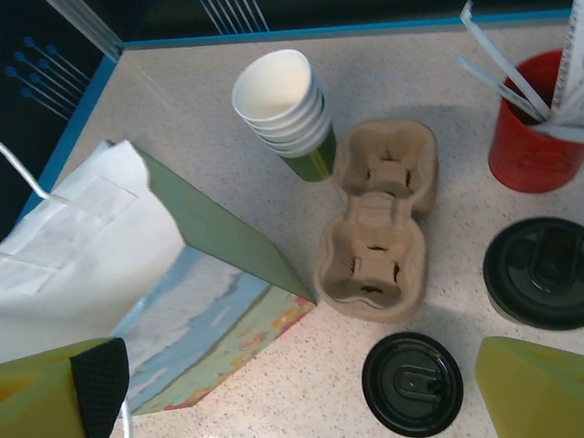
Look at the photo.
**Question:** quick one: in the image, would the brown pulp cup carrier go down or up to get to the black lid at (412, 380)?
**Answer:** down

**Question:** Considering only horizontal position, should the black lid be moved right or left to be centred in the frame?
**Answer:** left

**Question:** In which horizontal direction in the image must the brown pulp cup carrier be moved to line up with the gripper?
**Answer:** left

